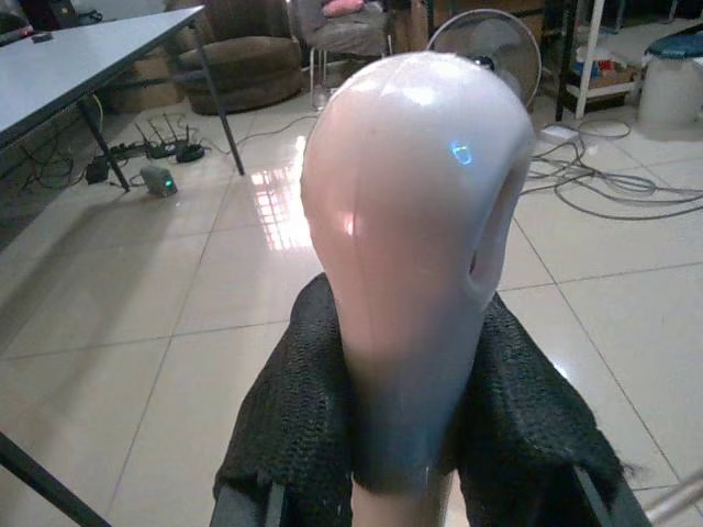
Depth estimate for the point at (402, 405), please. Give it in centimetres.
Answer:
I'd estimate 6.4 cm.
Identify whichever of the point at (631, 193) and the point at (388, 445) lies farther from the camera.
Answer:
It would be the point at (631, 193).
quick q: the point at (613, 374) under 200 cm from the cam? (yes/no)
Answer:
Yes.
